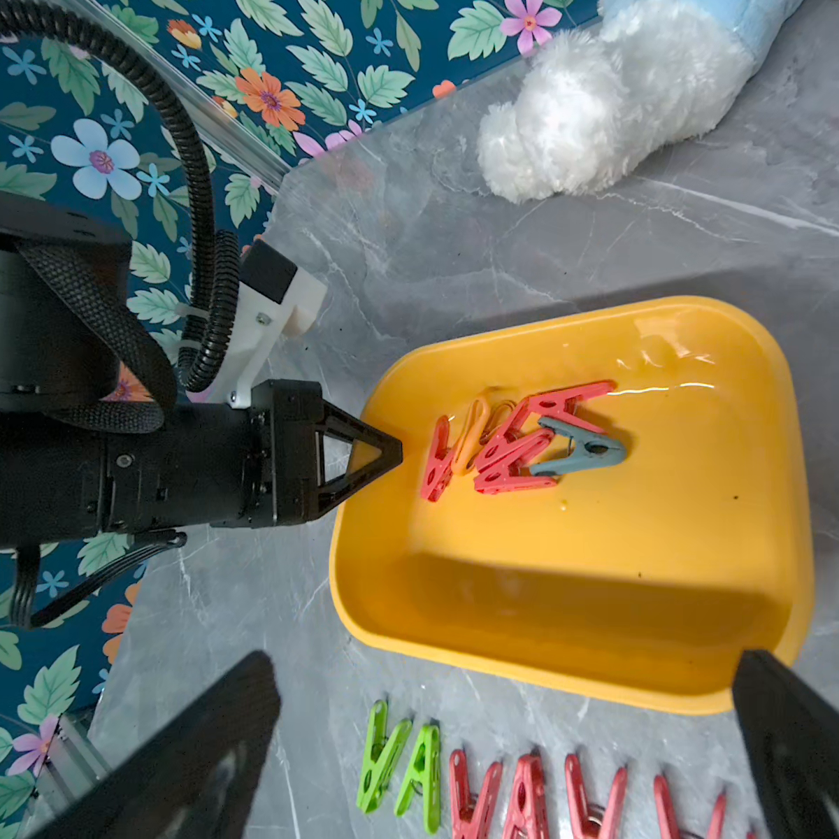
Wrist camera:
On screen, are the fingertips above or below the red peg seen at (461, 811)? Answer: above
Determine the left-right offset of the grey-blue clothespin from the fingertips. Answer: right: 6.1 centimetres
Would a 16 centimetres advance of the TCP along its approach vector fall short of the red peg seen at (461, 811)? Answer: no
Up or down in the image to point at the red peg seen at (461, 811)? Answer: down
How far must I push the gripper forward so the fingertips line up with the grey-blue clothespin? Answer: 17.5 centimetres
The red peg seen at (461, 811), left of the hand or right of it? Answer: left
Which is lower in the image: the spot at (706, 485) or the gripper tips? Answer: the gripper tips
